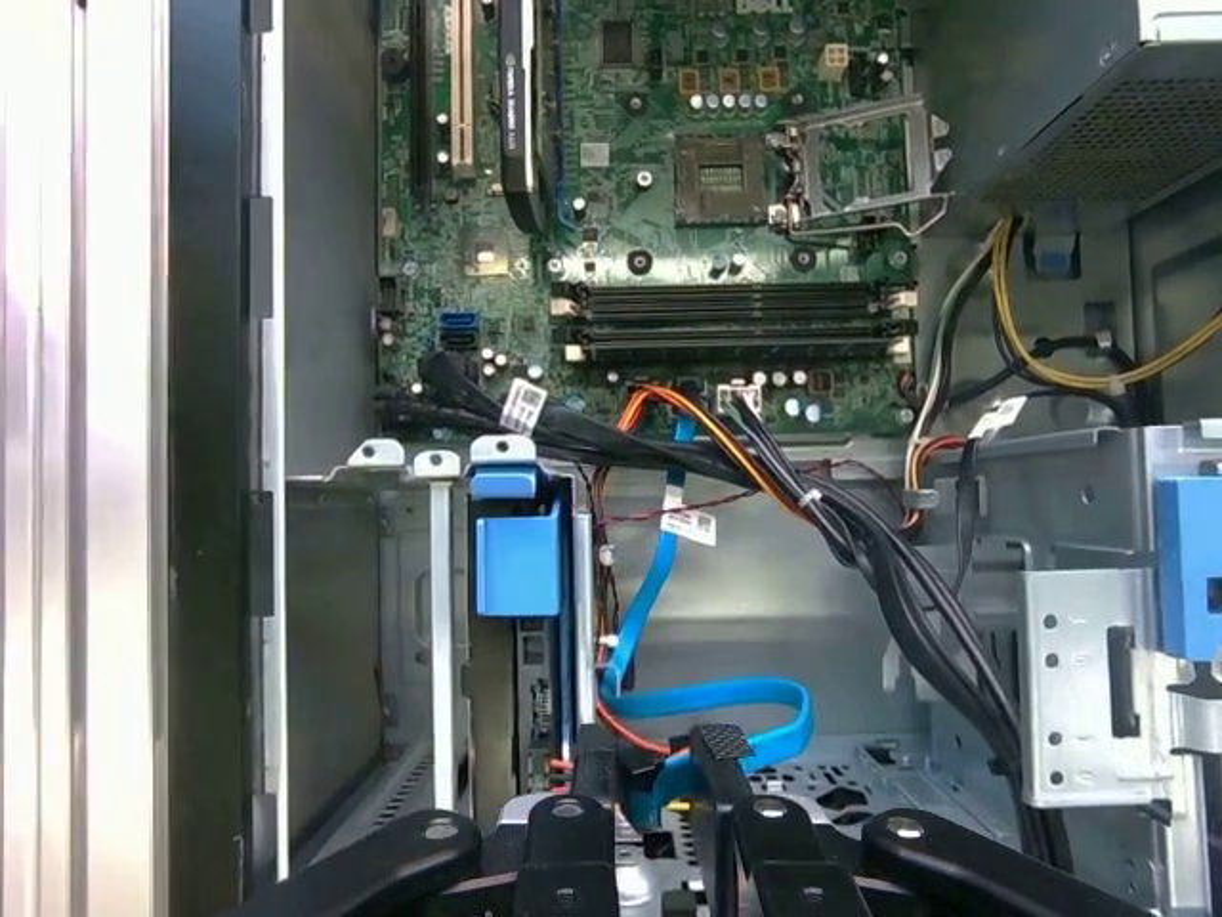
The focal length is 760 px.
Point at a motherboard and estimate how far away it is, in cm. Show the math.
Pixel: (600, 228)
Endpoints: (380, 219), (902, 219)
Apparent span = 902 - 380 = 522 px
True span ≈ 23.5 cm
Distance from the camera = focal length · true span / apparent span = 760 · 23.5 / 522 = 34.2 cm
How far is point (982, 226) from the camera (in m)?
0.344
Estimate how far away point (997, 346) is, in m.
0.323
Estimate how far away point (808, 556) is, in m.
0.360
